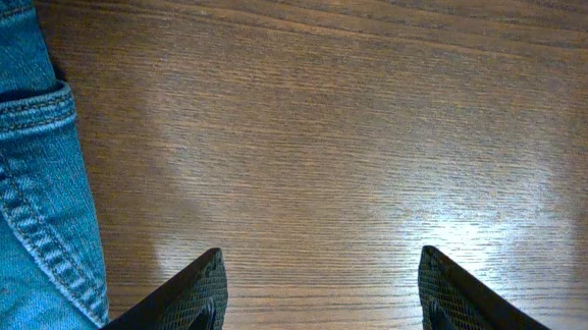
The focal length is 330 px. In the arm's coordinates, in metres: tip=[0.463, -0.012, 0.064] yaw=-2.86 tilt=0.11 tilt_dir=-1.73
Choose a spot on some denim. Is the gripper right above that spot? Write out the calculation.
Denim: at (51, 260)
Where the gripper would land: (316, 164)
Offset right in the picture ≈ -0.116 m
Offset up in the picture ≈ -0.031 m
Picture right, in the arm's axes = (cos(yaw), sin(yaw)) = (cos(-2.86), sin(-2.86)) = (-0.961, -0.278)
Picture up, in the arm's axes = (-sin(yaw), cos(yaw)) = (0.278, -0.961)
Move = offset right * picture right + offset up * picture up = -0.116 * (-0.961, -0.278) + (-0.031) * (0.278, -0.961) = (0.103, 0.062) m
Goal = tip + move = (0.463, -0.012) + (0.103, 0.062) = (0.566, 0.050) m
Length of the move = sqrt(0.103^2 + 0.062^2) = 0.120 m
Lined up (within 0.02 m)? 0.120 >= 0.02, so no
